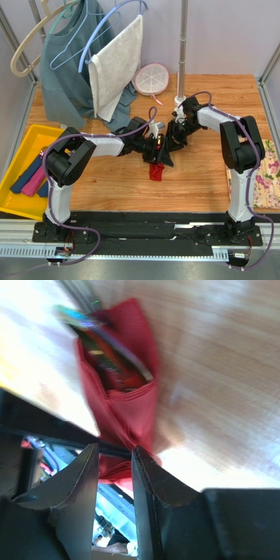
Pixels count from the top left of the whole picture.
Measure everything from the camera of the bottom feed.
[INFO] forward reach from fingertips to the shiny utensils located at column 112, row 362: 1.7 cm.
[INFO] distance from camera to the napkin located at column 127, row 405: 13.1 cm.
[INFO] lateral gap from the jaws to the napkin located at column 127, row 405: 0.7 cm right.
